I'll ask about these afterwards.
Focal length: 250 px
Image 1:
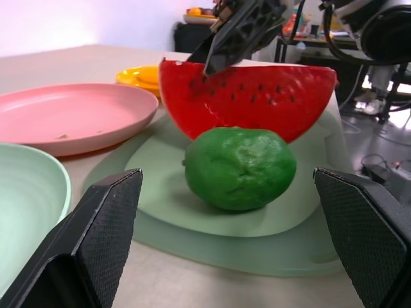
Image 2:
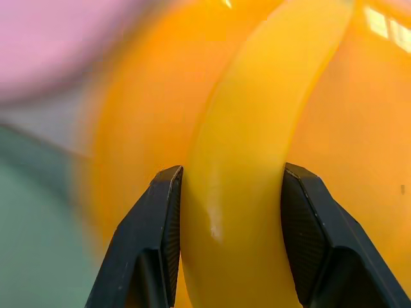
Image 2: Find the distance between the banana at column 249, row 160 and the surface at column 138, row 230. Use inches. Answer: The distance is about 1.6 inches.
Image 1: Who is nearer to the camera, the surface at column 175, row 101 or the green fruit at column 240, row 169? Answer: Looks like the green fruit at column 240, row 169.
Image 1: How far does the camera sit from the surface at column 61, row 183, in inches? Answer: That's 6.5 inches.
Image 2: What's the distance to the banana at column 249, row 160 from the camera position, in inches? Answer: 3.3 inches or so.
